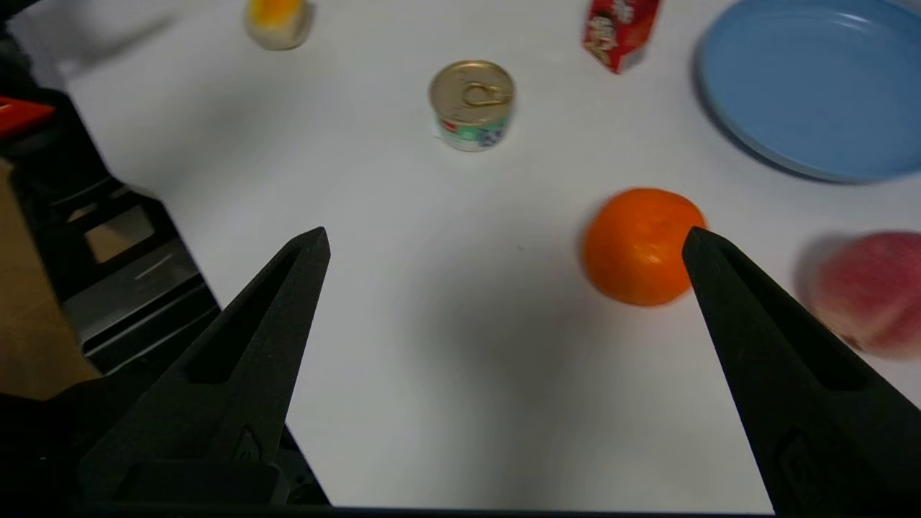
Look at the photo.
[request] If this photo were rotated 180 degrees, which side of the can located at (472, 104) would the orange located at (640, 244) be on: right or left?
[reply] Left
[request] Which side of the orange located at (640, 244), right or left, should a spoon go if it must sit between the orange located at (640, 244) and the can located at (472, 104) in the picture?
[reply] Left
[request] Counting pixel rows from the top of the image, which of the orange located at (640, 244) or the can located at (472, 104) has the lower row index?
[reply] The can
